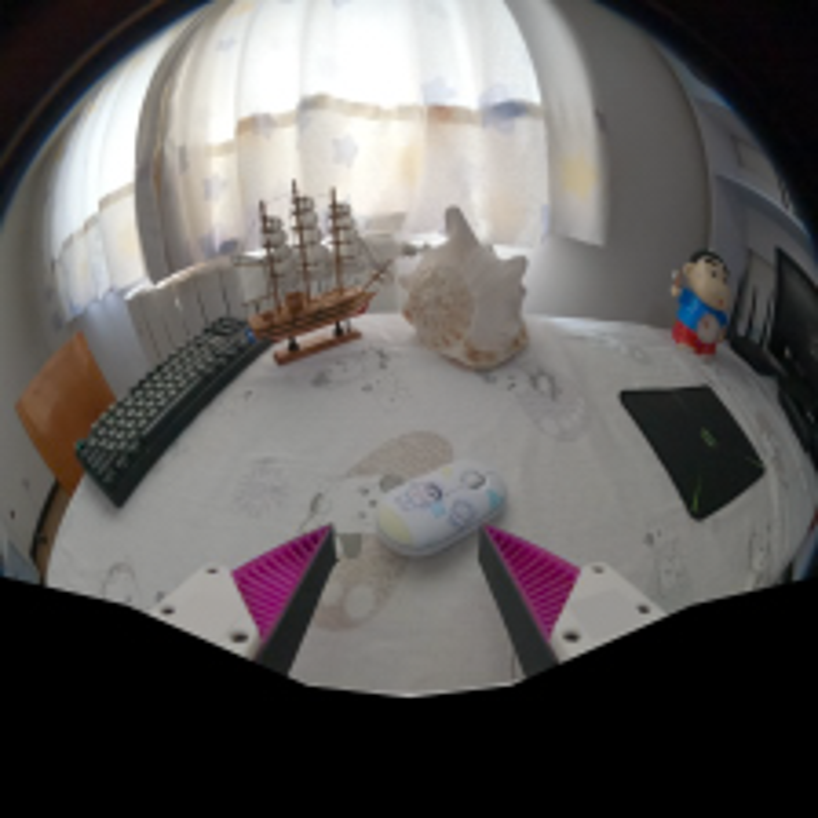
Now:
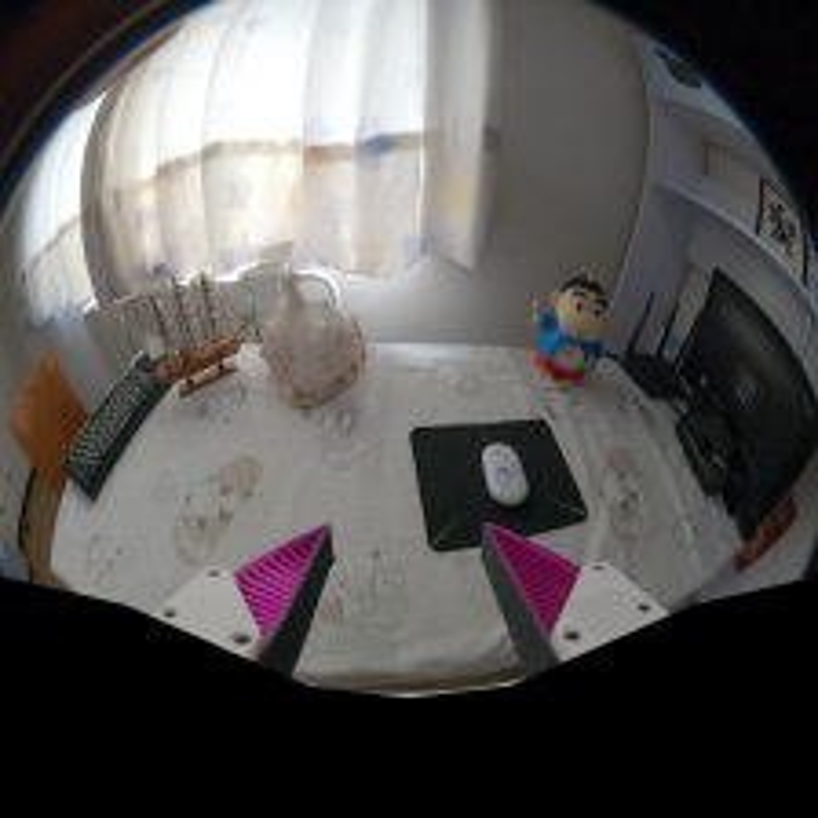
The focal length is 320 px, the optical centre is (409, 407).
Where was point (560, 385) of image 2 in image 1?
[702, 358]
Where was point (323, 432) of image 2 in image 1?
[522, 398]
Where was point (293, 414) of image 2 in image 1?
[470, 379]
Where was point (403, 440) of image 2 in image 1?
[615, 404]
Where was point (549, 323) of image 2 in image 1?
[685, 295]
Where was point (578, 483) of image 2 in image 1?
[751, 442]
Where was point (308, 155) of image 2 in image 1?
[431, 114]
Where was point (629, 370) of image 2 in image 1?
[737, 349]
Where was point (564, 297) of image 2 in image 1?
[697, 267]
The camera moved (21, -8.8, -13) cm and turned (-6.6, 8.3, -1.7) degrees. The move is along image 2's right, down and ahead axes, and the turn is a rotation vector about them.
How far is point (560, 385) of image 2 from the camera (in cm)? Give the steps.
In image 1: (702, 358)
Lens distortion: too large to triangulate
Depth: about 61.9 cm
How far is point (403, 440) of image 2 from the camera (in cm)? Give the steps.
In image 1: (615, 404)
Lens distortion: too large to triangulate
Depth: about 49.2 cm
